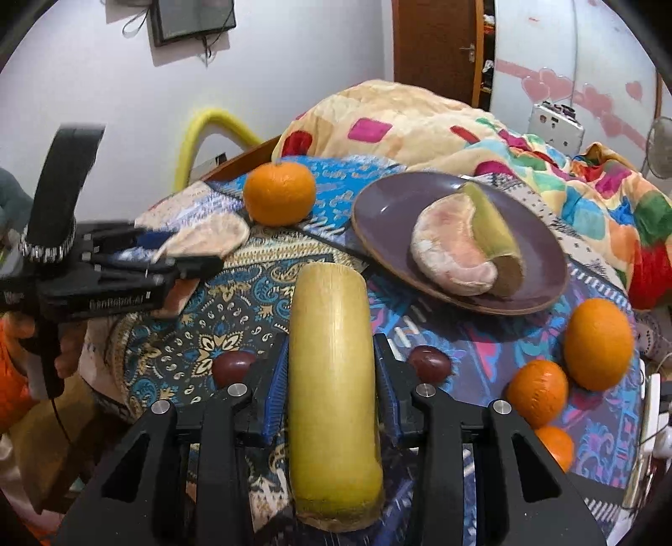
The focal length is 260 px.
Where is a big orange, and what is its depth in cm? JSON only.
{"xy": [278, 192], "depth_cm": 19.7}
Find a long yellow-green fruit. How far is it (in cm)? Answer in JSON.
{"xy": [334, 448], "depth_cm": 7.4}
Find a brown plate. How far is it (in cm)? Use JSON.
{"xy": [388, 207], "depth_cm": 22.2}
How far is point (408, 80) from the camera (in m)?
1.934
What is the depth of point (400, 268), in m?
0.154
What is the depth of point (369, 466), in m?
0.073
